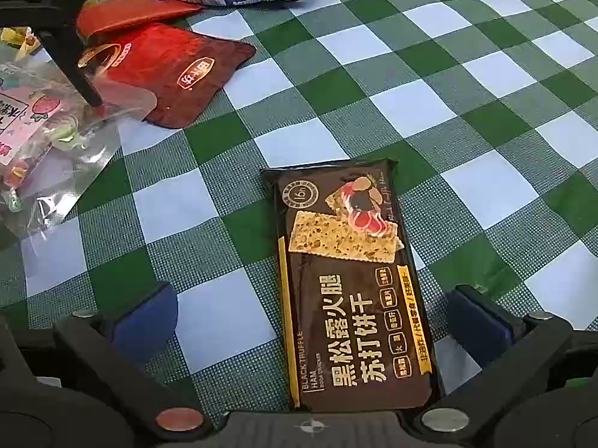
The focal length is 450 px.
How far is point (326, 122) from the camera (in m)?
0.207
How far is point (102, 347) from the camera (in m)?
0.074
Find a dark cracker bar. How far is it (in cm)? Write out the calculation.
Position in the image: (355, 292)
Endpoints: (281, 296), (415, 279)
Size in pixels = sqrt((415 - 281)**2 + (296 - 279)**2) = 135 px
Real size ~ 4.7 cm
Distance from the camera = focal length * real size / size in pixels = 450 * 4.7 / 135 = 15.7 cm
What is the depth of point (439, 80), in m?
0.222
